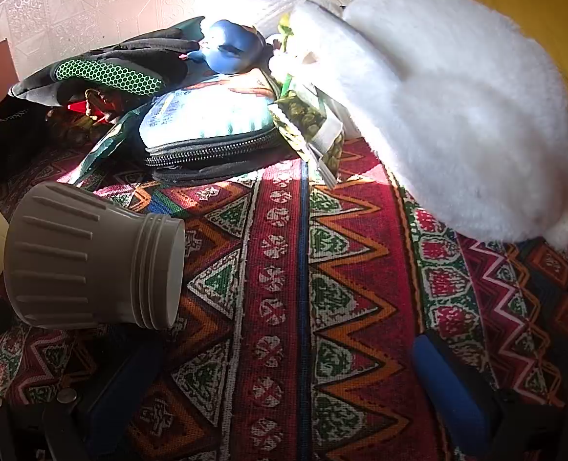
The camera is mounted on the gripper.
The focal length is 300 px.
Determine whether the spot at pixel (101, 211) or the spot at pixel (294, 295) is closer to the camera. Answer in a sentence.

For the spot at pixel (101, 211) versus the spot at pixel (294, 295), closer to the camera is the spot at pixel (101, 211).

Find the distance between the spot at pixel (176, 263) and the camera. Answer in inches. Answer in a sentence.

Along the camera's viewing axis, the spot at pixel (176, 263) is 3.8 inches out.

Give me the range from the camera to the spot at pixel (330, 216). Answer in inches. Answer in a sentence.

The spot at pixel (330, 216) appears at a camera distance of 5.6 inches.

